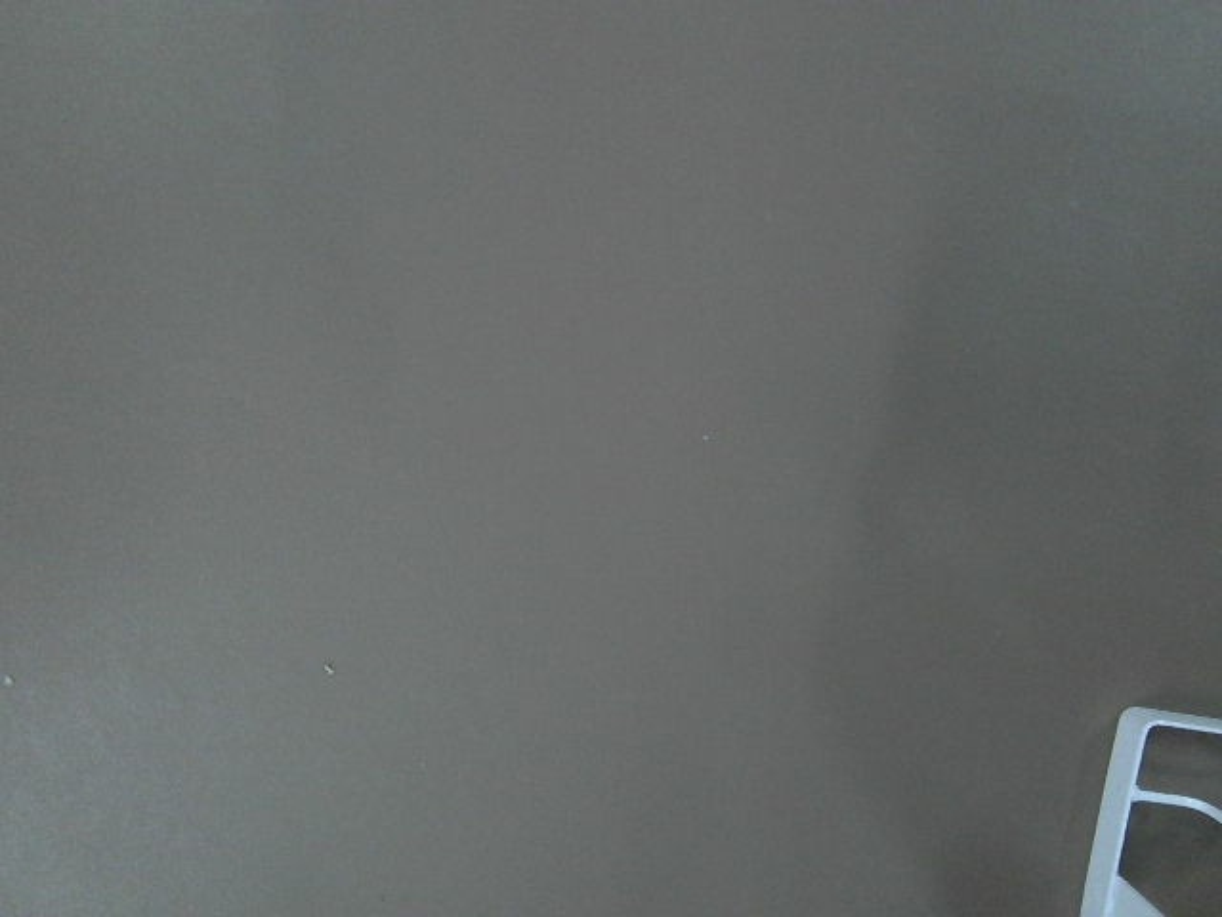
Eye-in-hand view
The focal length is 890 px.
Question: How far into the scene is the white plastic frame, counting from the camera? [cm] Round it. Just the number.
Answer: 30

